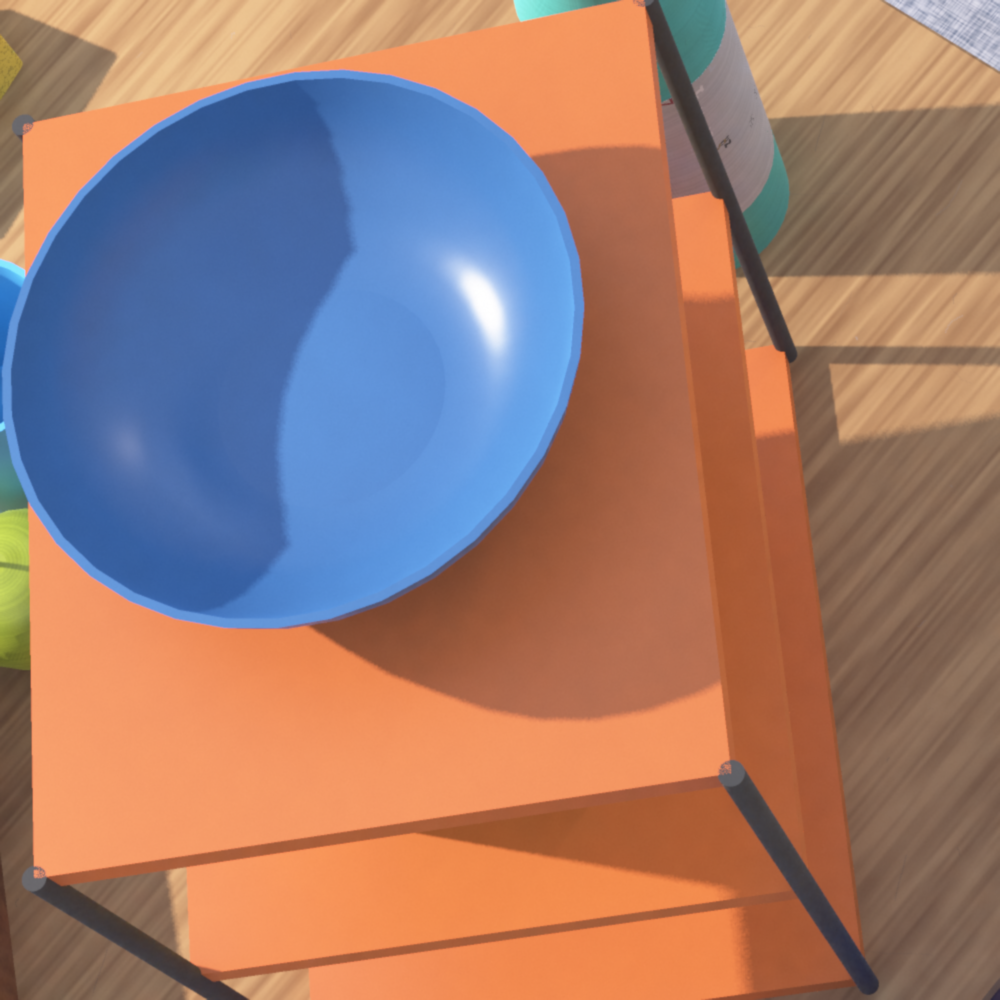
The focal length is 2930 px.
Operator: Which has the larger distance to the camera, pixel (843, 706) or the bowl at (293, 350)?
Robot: pixel (843, 706)
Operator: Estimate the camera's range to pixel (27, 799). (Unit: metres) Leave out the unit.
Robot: 1.255
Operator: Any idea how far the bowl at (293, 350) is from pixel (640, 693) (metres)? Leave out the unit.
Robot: 0.169
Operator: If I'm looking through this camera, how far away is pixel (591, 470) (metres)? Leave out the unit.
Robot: 0.917
